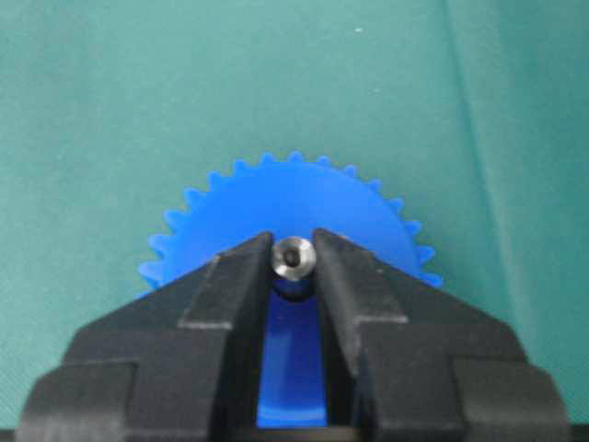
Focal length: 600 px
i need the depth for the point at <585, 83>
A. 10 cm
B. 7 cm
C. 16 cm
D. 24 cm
D

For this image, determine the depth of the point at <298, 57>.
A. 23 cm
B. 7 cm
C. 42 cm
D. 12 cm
A

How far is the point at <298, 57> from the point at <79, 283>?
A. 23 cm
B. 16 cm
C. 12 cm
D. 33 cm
C

